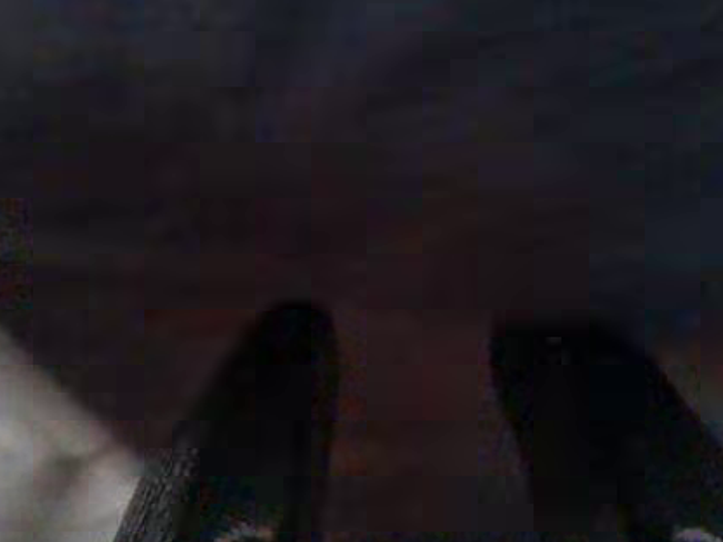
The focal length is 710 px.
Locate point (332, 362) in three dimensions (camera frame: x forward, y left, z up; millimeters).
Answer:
(79, 3, -10)

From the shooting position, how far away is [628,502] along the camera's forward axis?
0.065 meters

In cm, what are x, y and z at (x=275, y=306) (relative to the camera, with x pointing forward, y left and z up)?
(7.8, 0.9, -0.4)

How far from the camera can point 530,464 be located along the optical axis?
0.270 feet

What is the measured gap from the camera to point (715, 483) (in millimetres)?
58

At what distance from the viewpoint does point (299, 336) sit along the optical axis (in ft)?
0.255

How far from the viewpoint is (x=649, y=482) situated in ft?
0.199

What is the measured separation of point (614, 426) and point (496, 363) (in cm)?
1.5

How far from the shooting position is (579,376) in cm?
7.0

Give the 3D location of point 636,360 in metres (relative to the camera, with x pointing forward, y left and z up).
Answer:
(0.071, -0.028, -0.009)

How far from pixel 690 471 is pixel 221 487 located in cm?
4.0

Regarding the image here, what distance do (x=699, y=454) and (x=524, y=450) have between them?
0.025m

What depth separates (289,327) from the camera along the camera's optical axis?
78 mm

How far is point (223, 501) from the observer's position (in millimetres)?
61

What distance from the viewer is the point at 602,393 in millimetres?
68
